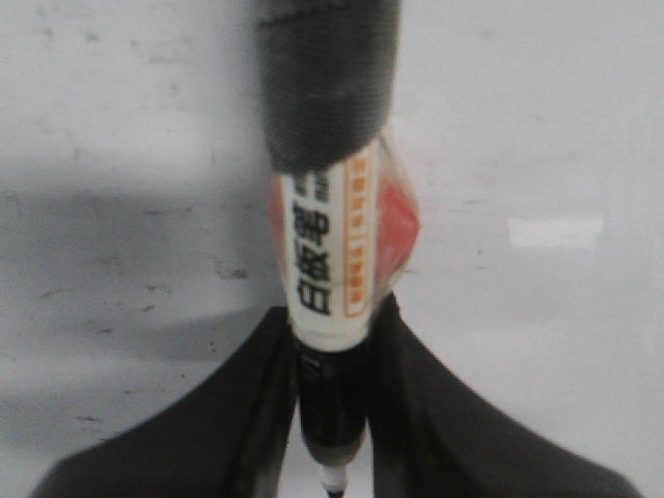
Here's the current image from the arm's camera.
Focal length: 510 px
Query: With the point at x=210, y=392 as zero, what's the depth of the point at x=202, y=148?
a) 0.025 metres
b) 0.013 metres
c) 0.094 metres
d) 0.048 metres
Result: a) 0.025 metres
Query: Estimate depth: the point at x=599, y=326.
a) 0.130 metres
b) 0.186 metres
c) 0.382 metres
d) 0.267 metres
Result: a) 0.130 metres
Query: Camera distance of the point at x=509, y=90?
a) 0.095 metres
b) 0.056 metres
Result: a) 0.095 metres
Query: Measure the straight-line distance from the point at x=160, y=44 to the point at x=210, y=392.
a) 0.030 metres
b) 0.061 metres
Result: b) 0.061 metres
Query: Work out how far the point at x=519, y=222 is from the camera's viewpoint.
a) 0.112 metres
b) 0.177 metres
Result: a) 0.112 metres
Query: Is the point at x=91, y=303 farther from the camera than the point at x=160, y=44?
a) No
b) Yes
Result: b) Yes
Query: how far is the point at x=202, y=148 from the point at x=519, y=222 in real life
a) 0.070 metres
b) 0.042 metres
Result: a) 0.070 metres
